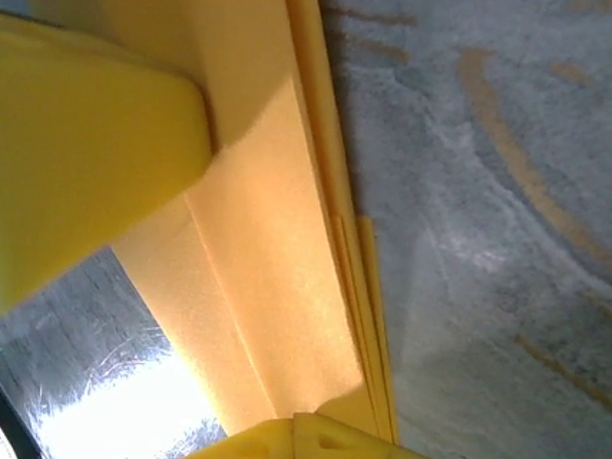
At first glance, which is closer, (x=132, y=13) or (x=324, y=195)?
(x=324, y=195)

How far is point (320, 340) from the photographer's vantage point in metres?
0.083

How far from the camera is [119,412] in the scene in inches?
6.68

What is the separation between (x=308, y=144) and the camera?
0.235ft

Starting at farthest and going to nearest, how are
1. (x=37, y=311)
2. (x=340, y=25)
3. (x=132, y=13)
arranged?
(x=37, y=311) > (x=132, y=13) > (x=340, y=25)

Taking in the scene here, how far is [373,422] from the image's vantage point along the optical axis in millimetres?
79

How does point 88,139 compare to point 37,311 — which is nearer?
point 88,139

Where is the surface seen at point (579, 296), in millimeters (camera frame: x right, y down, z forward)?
(26, 6, 53)

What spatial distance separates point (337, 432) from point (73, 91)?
6.0 cm

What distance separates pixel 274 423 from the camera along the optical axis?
0.284 ft

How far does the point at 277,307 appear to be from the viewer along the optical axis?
0.290 feet

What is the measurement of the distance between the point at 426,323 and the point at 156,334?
0.081 m

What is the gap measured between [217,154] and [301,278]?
2.4 cm

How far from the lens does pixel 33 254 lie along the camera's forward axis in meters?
0.071

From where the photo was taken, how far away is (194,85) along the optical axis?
0.084 meters

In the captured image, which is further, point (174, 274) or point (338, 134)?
point (174, 274)

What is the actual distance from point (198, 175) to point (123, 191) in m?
0.013

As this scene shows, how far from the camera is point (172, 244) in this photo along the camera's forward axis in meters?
0.110

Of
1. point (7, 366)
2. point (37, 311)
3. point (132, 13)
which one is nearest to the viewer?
point (132, 13)

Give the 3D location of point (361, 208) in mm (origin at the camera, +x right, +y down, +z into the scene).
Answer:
(7, -3, 70)

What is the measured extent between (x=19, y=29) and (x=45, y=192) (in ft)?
0.083

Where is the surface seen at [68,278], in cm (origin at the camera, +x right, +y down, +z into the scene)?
(-7.3, 1.5, 17.0)
